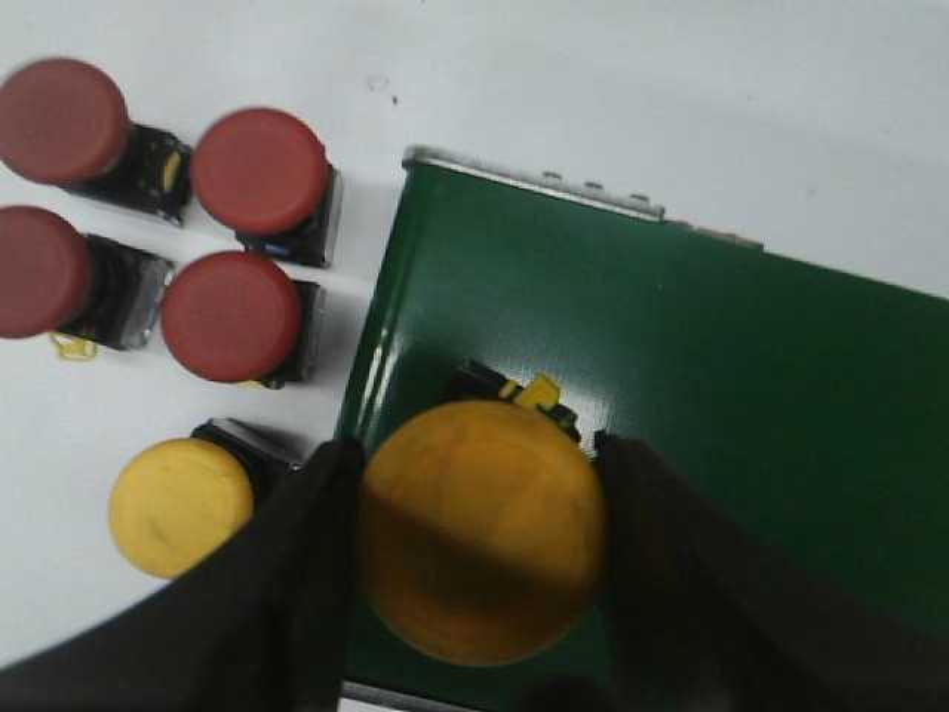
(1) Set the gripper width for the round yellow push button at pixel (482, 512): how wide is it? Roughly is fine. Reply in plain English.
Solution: Close to 0.04m.
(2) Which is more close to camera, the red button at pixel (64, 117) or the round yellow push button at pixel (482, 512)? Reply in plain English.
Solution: The round yellow push button, I think.
